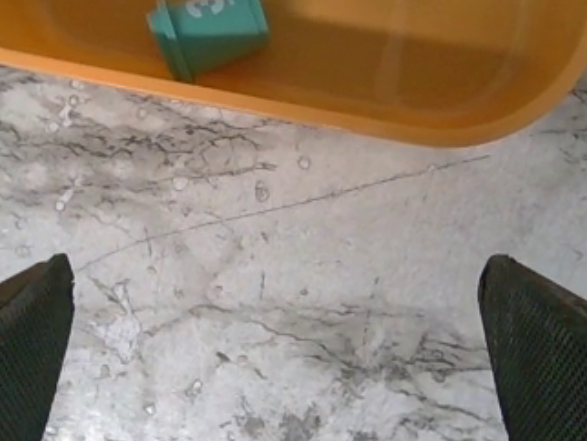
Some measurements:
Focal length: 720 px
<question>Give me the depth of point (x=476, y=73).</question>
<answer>28.7 cm</answer>
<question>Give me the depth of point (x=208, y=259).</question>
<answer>31.0 cm</answer>
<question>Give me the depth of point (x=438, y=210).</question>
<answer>29.5 cm</answer>
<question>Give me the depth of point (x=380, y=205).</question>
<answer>29.8 cm</answer>
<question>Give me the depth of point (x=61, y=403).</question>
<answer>32.1 cm</answer>
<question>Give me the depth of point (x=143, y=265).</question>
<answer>31.4 cm</answer>
